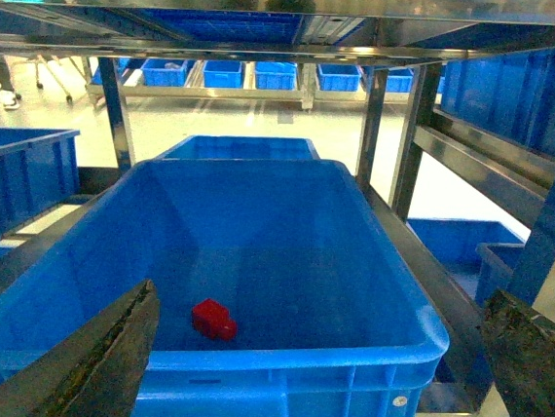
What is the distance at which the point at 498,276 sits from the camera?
28.86 inches

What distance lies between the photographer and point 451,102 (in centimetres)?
97.3

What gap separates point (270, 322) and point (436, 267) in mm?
269

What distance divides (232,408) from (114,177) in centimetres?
99.5

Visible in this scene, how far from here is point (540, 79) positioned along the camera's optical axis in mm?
601

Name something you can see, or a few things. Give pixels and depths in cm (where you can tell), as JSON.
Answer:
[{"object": "red block", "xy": [213, 318], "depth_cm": 47.6}, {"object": "blue box", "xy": [390, 345]}]

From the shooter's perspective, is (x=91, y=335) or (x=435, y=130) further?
(x=435, y=130)

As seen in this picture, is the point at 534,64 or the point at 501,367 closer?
the point at 501,367

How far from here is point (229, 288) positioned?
0.591 metres

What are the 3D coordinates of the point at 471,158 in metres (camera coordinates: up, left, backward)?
(0.090, -0.349, -0.695)

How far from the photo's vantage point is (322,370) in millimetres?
242

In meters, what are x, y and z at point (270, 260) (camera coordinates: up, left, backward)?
(-0.089, 0.012, -0.660)

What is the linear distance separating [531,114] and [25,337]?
75.2 centimetres

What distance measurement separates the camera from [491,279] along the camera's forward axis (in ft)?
2.484

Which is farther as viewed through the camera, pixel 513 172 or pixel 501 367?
pixel 513 172

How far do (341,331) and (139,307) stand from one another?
0.457 metres

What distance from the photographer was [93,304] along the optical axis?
1.362 ft

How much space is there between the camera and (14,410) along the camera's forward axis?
6.1 centimetres
